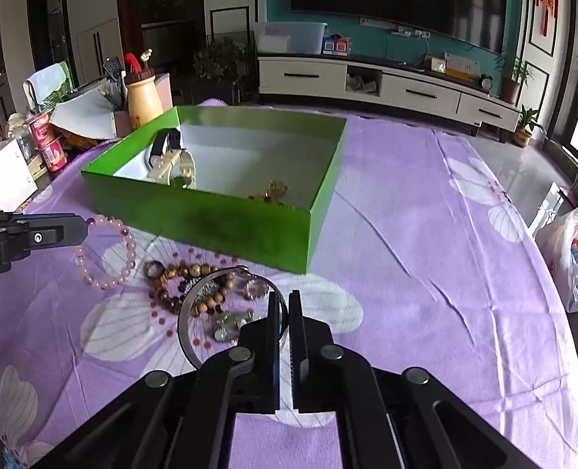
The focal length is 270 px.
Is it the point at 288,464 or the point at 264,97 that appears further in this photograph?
the point at 264,97

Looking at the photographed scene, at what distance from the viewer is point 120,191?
243 millimetres

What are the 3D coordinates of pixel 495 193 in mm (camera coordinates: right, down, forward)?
(332, -64, 346)

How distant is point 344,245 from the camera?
0.270 metres

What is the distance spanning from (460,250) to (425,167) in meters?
0.180

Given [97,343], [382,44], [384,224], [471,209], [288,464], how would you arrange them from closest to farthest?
[288,464] → [97,343] → [384,224] → [471,209] → [382,44]

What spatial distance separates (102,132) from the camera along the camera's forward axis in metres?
0.406

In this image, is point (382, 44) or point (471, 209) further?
point (382, 44)

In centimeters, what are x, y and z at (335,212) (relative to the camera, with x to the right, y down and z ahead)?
(5.3, -2.5, 30.6)

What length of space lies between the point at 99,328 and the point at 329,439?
20.8 cm

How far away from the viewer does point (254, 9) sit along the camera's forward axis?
1523 mm

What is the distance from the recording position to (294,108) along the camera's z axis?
1.771 m

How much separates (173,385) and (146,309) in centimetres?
17.7

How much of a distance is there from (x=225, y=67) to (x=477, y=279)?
2.071m

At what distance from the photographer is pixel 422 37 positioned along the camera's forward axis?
1457 mm

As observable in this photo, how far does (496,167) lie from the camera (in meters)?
1.373

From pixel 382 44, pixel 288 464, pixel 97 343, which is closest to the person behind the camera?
pixel 288 464

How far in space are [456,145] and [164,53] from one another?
3.444 m

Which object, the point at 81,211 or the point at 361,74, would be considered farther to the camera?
the point at 361,74

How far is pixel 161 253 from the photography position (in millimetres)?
257

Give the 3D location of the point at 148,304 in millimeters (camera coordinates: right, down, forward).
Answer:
(-124, 63, 215)

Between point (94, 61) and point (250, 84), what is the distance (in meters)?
1.848

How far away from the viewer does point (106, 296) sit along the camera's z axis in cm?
21.6
